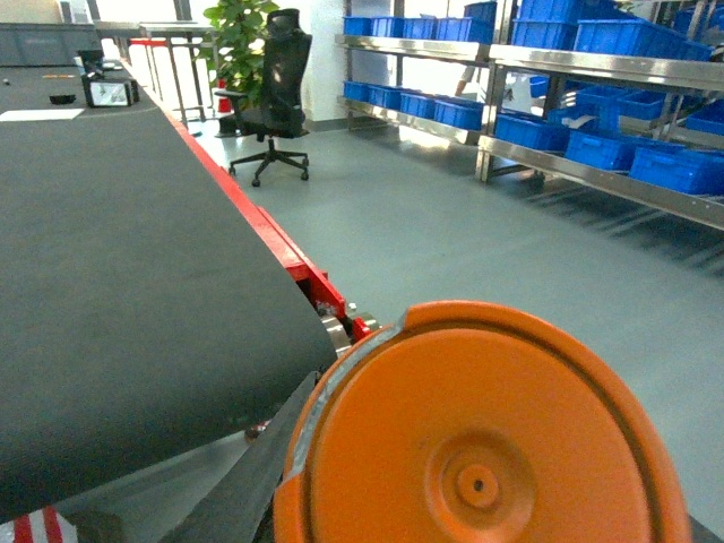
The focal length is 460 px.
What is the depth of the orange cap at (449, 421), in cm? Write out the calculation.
Physical size ≈ 5.3 cm
Edge pixels: (299, 421), (649, 421)
Size in pixels = 649 − 299 = 350 px
Distance from the camera = focal length × physical size / size in pixels = 460 × 5.3 / 350 = 7.0 cm
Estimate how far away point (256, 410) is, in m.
0.449
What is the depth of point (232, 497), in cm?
6.7
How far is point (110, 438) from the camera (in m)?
0.386
